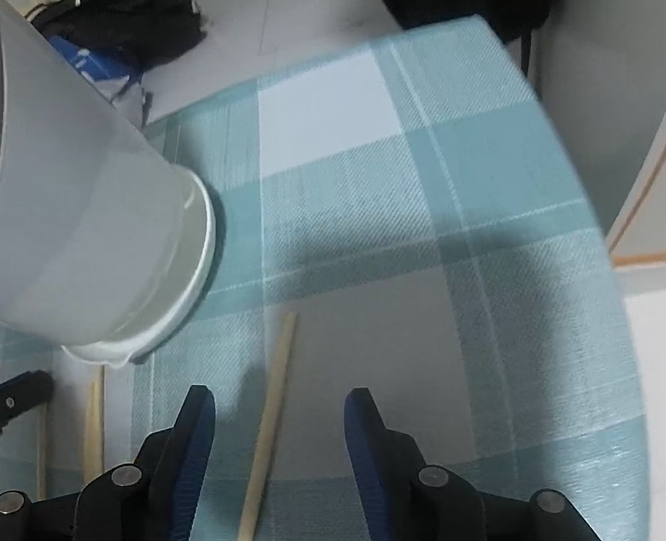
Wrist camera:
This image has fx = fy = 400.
The 3D distance between the spot at column 465, row 186 and the spot at column 226, row 343 comes to 12.0 centimeters.
Between the spot at column 226, row 343 and the spot at column 395, row 101, the nearer to the camera turns out to be the spot at column 226, row 343.
Taking depth into account, the spot at column 427, row 73 and the spot at column 309, row 250 are 11.7 centimeters apart.
In camera coordinates, the spot at column 407, row 86 has a depth of 19.5 centimeters.
The depth of the spot at column 309, row 250 is 17.2 centimeters.
Between the spot at column 607, row 310 and the spot at column 465, row 186, the greater distance from the camera belongs to the spot at column 465, row 186.
The depth of the spot at column 427, row 73 is 19.4 centimeters.
In the real scene, the spot at column 607, row 310 and the spot at column 395, row 101 are separated by 13.9 centimeters, point to point.
